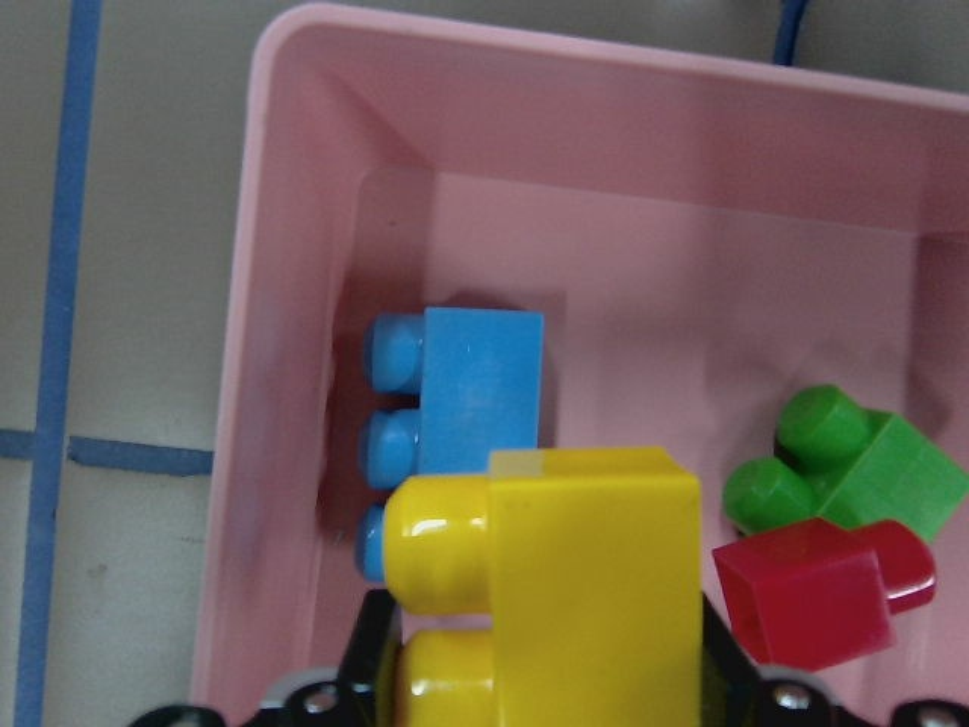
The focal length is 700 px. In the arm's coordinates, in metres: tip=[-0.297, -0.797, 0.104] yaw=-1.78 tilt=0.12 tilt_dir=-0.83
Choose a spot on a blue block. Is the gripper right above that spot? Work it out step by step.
Blue block: pixel (470, 362)
Going straight down, the gripper lands at: (543, 618)
Error right in the picture ≈ -0.013 m
Error up in the picture ≈ 0.058 m
Picture right, in the arm's axes = (cos(yaw), sin(yaw)) = (cos(-1.78), sin(-1.78)) = (-0.208, -0.978)
Picture up, in the arm's axes = (-sin(yaw), cos(yaw)) = (0.978, -0.208)
Move = error right × picture right + error up × picture up = -0.013 × (-0.208, -0.978) + 0.058 × (0.978, -0.208) = (0.059, 0.001) m
Target = tip + move = (-0.297, -0.797) + (0.059, 0.001) = (-0.238, -0.796) m
Length of the move = √(0.059² + 0.001²) = 0.059 m
Lined up (within 0.02 m)? 0.059 ≥ 0.02, so no
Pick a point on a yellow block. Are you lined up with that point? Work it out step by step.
Yellow block: pixel (573, 544)
Going straight down, the gripper lands at: (543, 618)
Error right in the picture ≈ 0.002 m
Error up in the picture ≈ 0.026 m
Picture right, in the arm's axes = (cos(yaw), sin(yaw)) = (cos(-1.78), sin(-1.78)) = (-0.208, -0.978)
Picture up, in the arm's axes = (-sin(yaw), cos(yaw)) = (0.978, -0.208)
Move = error right × picture right + error up × picture up = 0.002 × (-0.208, -0.978) + 0.026 × (0.978, -0.208) = (0.025, -0.007) m
Target = tip + move = (-0.297, -0.797) + (0.025, -0.007) = (-0.272, -0.804) m
Length of the move = √(0.025² + (-0.007)²) = 0.026 m
Lined up (within 0.02 m)? 0.026 ≥ 0.02, so no
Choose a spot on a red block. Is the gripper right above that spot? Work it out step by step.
Red block: pixel (812, 589)
Going straight down, the gripper lands at: (543, 618)
Error right in the picture ≈ 0.084 m
Error up in the picture ≈ -0.010 m (measured in the arm's xy plane; from this camera angle, the point appears above the landing spot)
Picture right, in the arm's axes = (cos(yaw), sin(yaw)) = (cos(-1.78), sin(-1.78)) = (-0.208, -0.978)
Picture up, in the arm's axes = (-sin(yaw), cos(yaw)) = (0.978, -0.208)
Move = error right × picture right + error up × picture up = 0.084 × (-0.208, -0.978) + (-0.010) × (0.978, -0.208) = (-0.027, -0.080) m
Target = tip + move = (-0.297, -0.797) + (-0.027, -0.080) = (-0.324, -0.877) m
Length of the move = √((-0.027)² + (-0.080)²) = 0.084 m
Lined up (within 0.02 m)? 0.084 ≥ 0.02, so no
